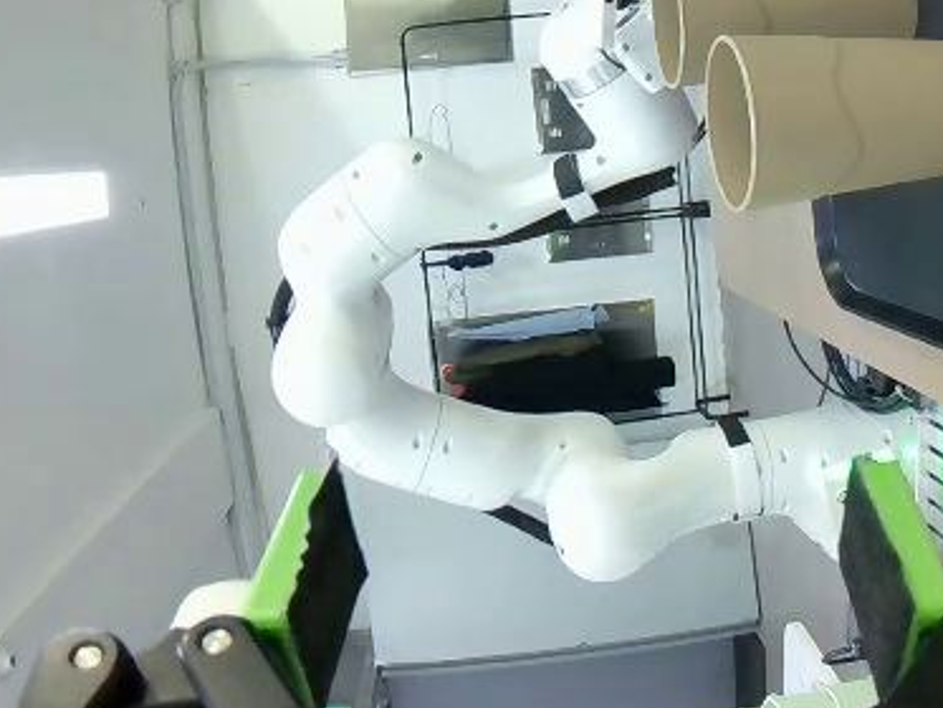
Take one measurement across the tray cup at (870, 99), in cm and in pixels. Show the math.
True size ~ 7.2 cm
Edges: (870, 39), (870, 188)
Size in pixels = 188 - 39 = 149 px
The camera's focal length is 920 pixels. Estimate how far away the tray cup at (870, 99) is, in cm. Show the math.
Distance = focal length * true size / size in pixels = 920 * 7.2 / 149 = 44.5 cm
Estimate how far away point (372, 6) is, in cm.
447.4
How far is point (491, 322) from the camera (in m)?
4.280
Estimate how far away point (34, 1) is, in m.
2.778
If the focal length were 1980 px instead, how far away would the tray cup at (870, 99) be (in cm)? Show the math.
Distance = focal length * true size / size in pixels = 1980 * 7.2 / 149 = 95.7 cm
